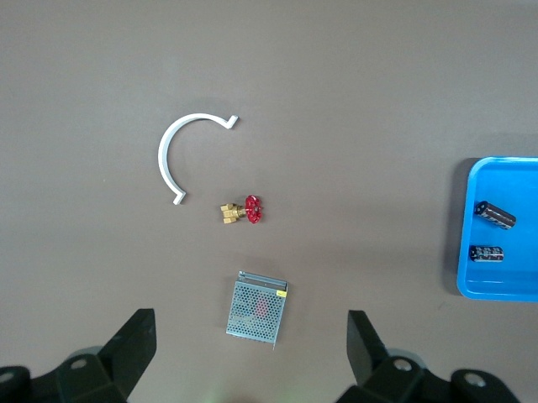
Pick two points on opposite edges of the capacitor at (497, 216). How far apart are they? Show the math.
Real span ~ 7.1 cm
Edge pixels: (477, 205), (513, 225)
Apparent span = sqrt((513 - 477)**2 + (225 - 205)**2) = 41 px
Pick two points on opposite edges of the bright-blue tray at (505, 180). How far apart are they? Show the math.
Real span ~ 26.4 cm
Edge pixels: (497, 157), (497, 300)
Apparent span = 300 - 157 = 143 px
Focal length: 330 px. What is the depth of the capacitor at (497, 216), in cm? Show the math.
Depth = focal length * real span / apparent span = 330 * 7.1 / 41 = 57.1 cm
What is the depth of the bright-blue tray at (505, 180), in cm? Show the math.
Depth = focal length * real span / apparent span = 330 * 26.4 / 143 = 60.9 cm
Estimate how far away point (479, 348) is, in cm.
64.5
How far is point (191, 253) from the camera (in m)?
0.65
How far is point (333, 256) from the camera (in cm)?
63.5
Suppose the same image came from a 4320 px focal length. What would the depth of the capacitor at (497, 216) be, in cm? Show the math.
Depth = focal length * real span / apparent span = 4320 * 7.1 / 41 = 748.1 cm
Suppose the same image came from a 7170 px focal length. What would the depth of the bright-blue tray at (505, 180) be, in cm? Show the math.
Depth = focal length * real span / apparent span = 7170 * 26.4 / 143 = 1323.7 cm
